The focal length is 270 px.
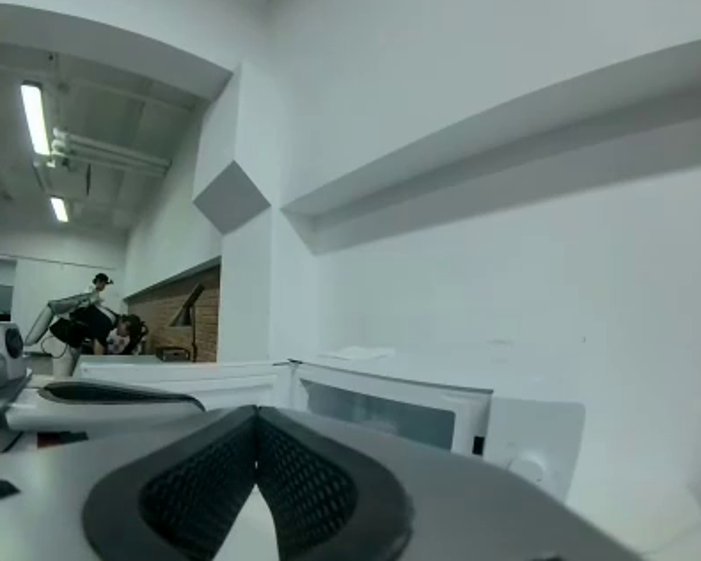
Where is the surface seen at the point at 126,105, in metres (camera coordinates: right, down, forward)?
(-2.227, -1.934, 1.854)

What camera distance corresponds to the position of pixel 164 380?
318mm

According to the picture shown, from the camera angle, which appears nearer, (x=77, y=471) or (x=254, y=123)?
(x=77, y=471)

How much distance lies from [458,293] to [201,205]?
104.7 cm

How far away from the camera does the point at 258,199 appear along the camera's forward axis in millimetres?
894

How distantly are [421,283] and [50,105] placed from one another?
3574 millimetres

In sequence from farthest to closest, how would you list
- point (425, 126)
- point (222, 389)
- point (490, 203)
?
point (490, 203) → point (425, 126) → point (222, 389)

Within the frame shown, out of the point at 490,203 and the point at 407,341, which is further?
the point at 407,341

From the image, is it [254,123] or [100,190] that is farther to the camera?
[100,190]

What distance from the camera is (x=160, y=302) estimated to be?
249.0 centimetres

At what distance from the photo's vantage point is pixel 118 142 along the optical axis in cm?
228.5

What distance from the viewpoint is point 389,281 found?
80.9cm

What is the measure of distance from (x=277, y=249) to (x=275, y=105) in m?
0.641

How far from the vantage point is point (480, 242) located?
66.1 cm

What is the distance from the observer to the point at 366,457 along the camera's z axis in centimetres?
7.1

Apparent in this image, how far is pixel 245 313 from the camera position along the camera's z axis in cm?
93.0

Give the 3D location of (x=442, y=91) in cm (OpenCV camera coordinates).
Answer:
(23.3, -41.9, 55.2)

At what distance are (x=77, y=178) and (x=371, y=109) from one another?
410.1 centimetres

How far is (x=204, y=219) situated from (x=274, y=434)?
1.767m

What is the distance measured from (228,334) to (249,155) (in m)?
0.715

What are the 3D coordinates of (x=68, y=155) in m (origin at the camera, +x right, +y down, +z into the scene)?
(-2.984, -1.455, 1.696)

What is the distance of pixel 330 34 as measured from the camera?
2.666ft

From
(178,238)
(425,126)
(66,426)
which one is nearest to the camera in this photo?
(66,426)
